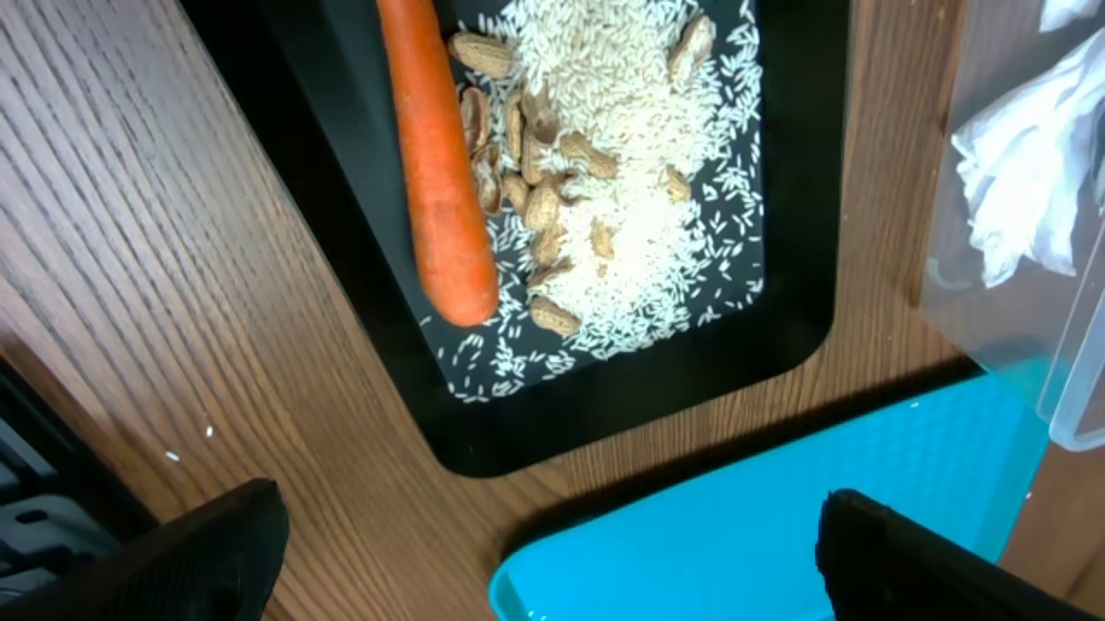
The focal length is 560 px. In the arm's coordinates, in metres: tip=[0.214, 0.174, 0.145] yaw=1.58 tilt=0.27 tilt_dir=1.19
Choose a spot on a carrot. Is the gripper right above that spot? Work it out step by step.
Carrot: pixel (454, 257)
Spot straight below the gripper: (466, 223)
Error right in the image: about -0.005 m
Error up in the image: about -0.013 m
Image right, in the arm's axes = (cos(yaw), sin(yaw)) = (cos(1.58), sin(1.58)) = (-0.009, 1.000)
Image up, in the arm's axes = (-sin(yaw), cos(yaw)) = (-1.000, -0.009)
Move = error right * image right + error up * image up = -0.005 * (-0.009, 1.000) + (-0.013) * (-1.000, -0.009) = (0.013, -0.005) m
Target = tip + move = (0.214, 0.174) + (0.013, -0.005) = (0.227, 0.169) m
Length of the move = sqrt(0.013^2 + (-0.005)^2) = 0.014 m
Lined up (within 0.02 m)? 0.014 < 0.02, so yes
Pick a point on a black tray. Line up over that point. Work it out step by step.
Black tray: pixel (496, 437)
Spot straight below the gripper: (466, 223)
Error right in the image: about 0.007 m
Error up in the image: about -0.115 m
Image right, in the arm's axes = (cos(yaw), sin(yaw)) = (cos(1.58), sin(1.58)) = (-0.009, 1.000)
Image up, in the arm's axes = (-sin(yaw), cos(yaw)) = (-1.000, -0.009)
Move = error right * image right + error up * image up = 0.007 * (-0.009, 1.000) + (-0.115) * (-1.000, -0.009) = (0.115, 0.008) m
Target = tip + move = (0.214, 0.174) + (0.115, 0.008) = (0.329, 0.182) m
Length of the move = sqrt(0.115^2 + 0.008^2) = 0.115 m
Lined up before the move (within 0.02 m)? 0.115 >= 0.02, so no
